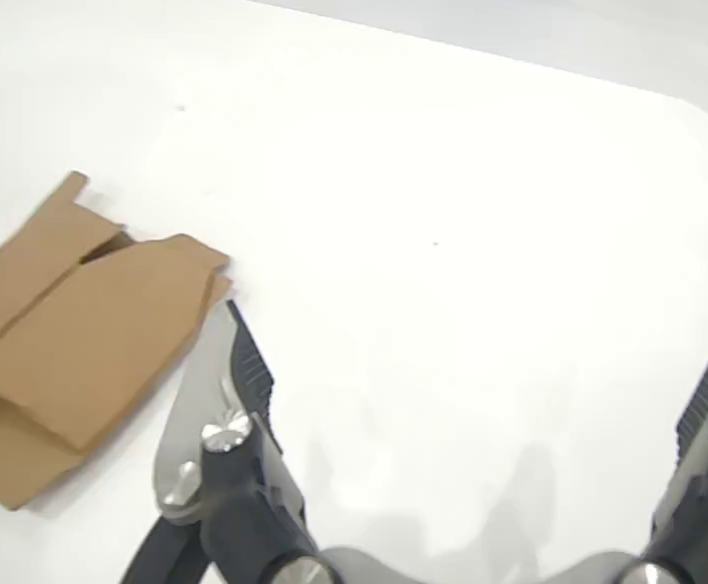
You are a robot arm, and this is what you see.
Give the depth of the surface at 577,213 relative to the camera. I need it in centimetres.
37.6 centimetres, roughly.
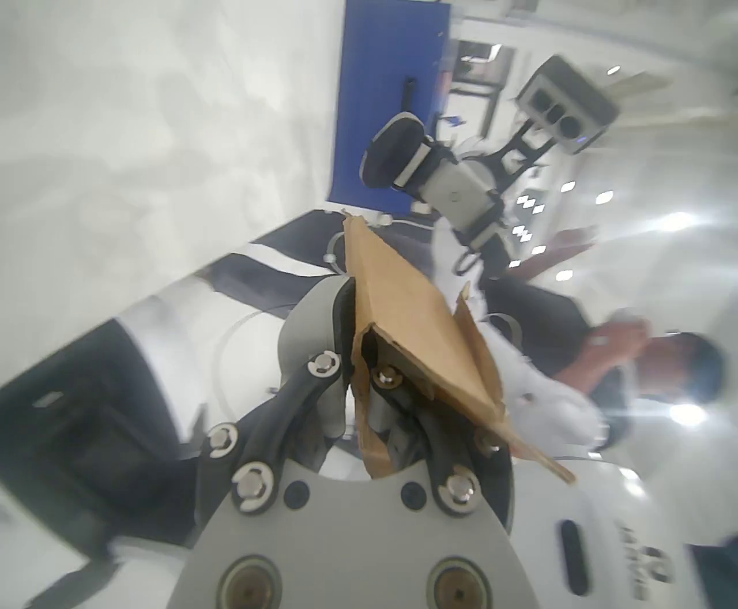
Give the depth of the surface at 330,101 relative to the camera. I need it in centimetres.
50.1 centimetres, roughly.
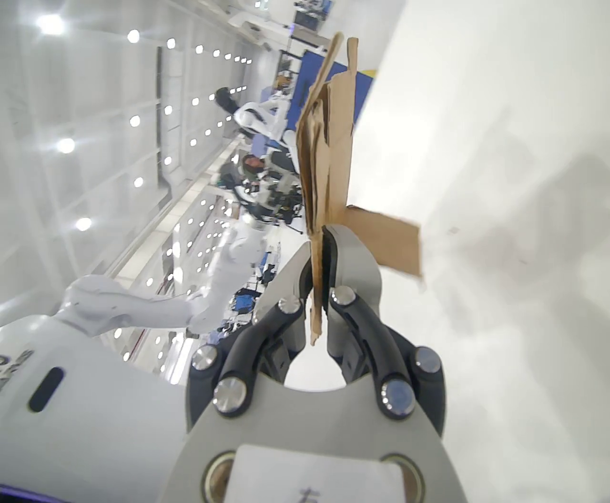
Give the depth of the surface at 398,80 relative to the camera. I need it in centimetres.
44.8 centimetres, roughly.
